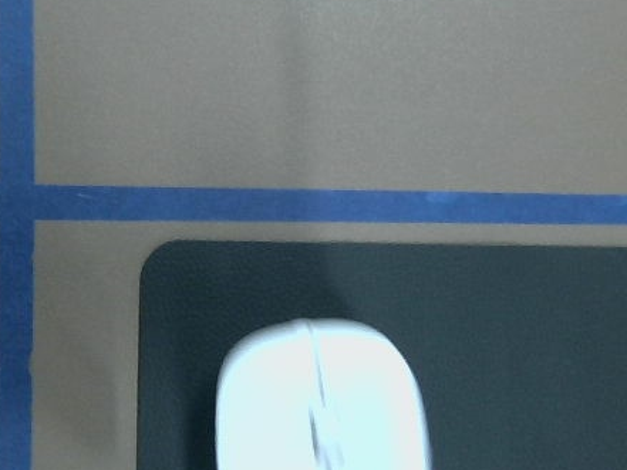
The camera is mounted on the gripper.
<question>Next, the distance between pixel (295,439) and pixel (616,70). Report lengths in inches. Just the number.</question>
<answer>6.3</answer>
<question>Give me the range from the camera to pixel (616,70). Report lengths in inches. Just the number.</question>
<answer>8.8</answer>
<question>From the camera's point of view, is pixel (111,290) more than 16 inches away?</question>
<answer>nope</answer>
